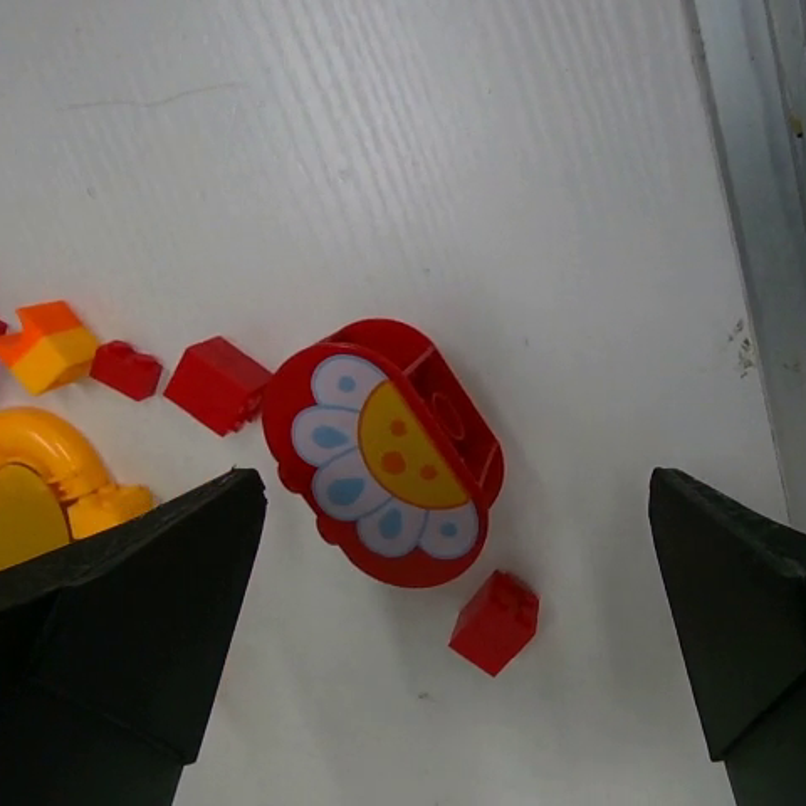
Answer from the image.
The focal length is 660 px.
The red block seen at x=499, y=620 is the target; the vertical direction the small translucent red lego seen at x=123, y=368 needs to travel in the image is down.
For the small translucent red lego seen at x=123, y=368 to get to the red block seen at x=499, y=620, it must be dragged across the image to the right.
